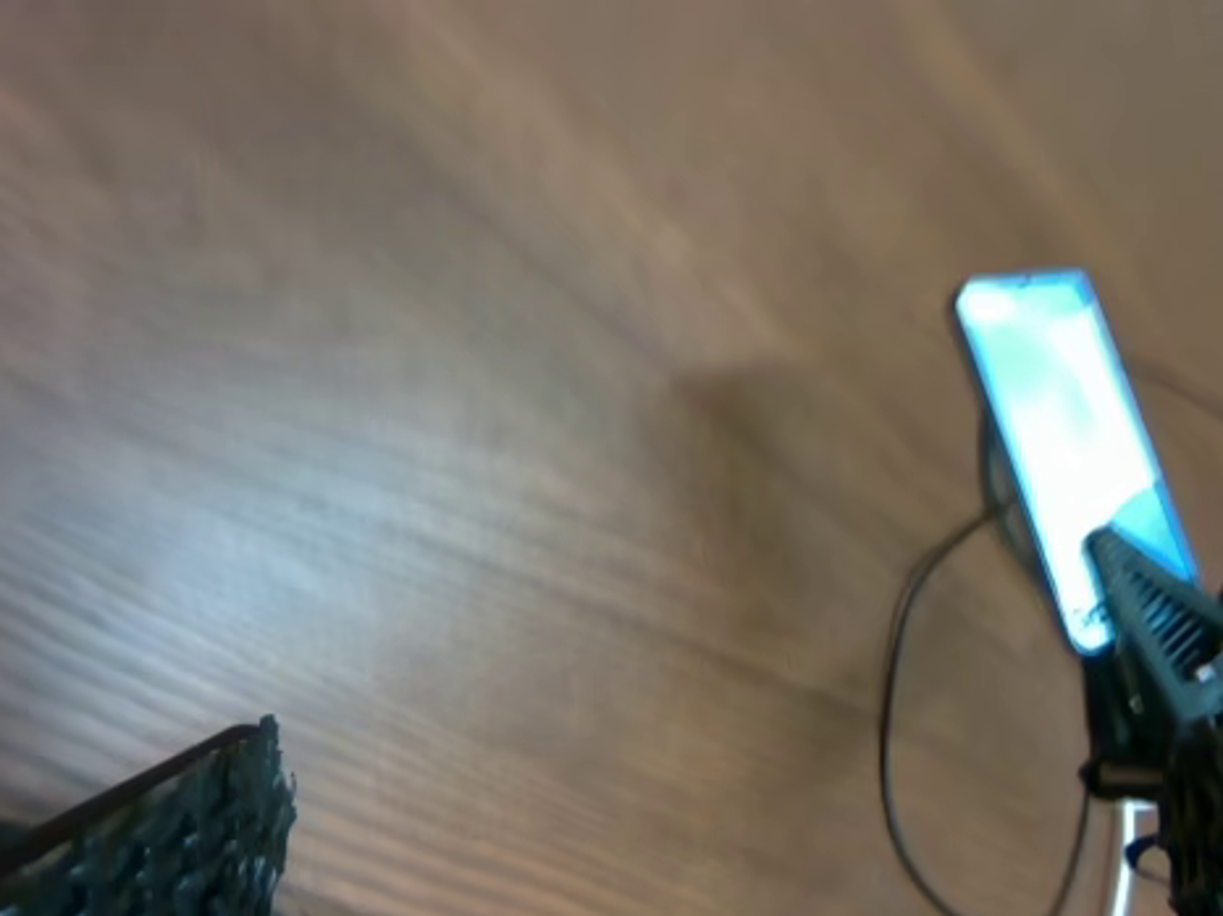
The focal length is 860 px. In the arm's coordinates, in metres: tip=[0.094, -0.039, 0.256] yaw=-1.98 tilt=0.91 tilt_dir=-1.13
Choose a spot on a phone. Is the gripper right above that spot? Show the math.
Phone: pixel (1058, 405)
Where the gripper would land: (202, 668)
Error right in the image ≈ 0.279 m
Error up in the image ≈ 0.110 m
Image right, in the arm's axes = (cos(yaw), sin(yaw)) = (cos(-1.98), sin(-1.98)) = (-0.398, -0.917)
Image up, in the arm's axes = (-sin(yaw), cos(yaw)) = (0.917, -0.398)
Move = error right × image right + error up × image up = 0.279 × (-0.398, -0.917) + 0.110 × (0.917, -0.398) = (-0.010, -0.300) m
New position = tip + move = (0.094, -0.039) + (-0.010, -0.300) = (0.084, -0.339) m
Distance to move = √((-0.010)² + (-0.300)²) = 0.300 m
Lined up (within 0.02 m)? 0.300 ≥ 0.02, so no
